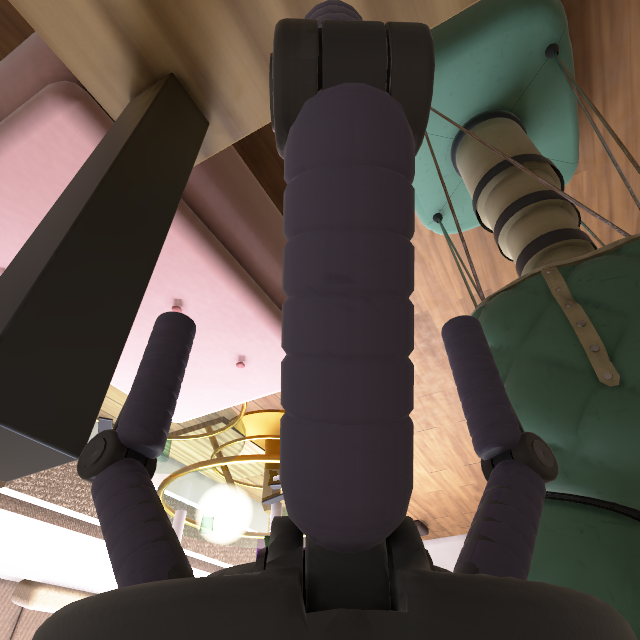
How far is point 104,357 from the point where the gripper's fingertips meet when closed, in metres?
0.129

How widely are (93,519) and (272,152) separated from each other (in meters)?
2.097

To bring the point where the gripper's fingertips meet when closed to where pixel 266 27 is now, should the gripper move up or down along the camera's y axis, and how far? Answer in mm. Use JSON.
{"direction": "up", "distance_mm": 212}

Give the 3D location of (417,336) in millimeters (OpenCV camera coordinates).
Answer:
(435, 74, 1894)

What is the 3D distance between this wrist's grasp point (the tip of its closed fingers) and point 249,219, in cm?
90.9

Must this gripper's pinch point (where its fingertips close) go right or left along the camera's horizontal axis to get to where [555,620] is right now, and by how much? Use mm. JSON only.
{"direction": "right", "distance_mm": 21}

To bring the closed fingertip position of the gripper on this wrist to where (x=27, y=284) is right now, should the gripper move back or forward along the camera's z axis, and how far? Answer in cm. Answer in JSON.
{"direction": "forward", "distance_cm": 5.5}

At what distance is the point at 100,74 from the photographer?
357 millimetres

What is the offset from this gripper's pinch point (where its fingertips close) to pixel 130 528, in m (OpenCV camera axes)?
(-0.042, 0.064, -0.037)

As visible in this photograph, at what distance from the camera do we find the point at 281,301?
1113mm

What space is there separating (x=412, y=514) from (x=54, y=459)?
12.980 ft

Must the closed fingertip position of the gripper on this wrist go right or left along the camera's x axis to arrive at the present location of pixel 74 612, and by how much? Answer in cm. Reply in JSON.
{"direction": "left", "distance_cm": 2.6}

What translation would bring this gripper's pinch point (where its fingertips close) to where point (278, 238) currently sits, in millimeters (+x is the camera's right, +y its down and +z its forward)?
(-107, -191, 959)

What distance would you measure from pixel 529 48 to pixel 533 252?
497 millimetres

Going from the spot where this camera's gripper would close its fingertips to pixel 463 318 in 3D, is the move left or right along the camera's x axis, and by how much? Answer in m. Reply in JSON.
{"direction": "right", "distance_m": 0.048}

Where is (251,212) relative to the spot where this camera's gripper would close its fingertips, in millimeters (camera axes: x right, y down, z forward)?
(-163, -236, 876)

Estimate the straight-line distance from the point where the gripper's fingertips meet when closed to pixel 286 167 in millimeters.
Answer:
87

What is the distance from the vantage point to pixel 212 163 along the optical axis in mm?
911

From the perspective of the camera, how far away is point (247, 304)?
1.009 metres

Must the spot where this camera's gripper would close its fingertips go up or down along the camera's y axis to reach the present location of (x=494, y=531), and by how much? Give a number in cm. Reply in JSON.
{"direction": "down", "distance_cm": 6.6}
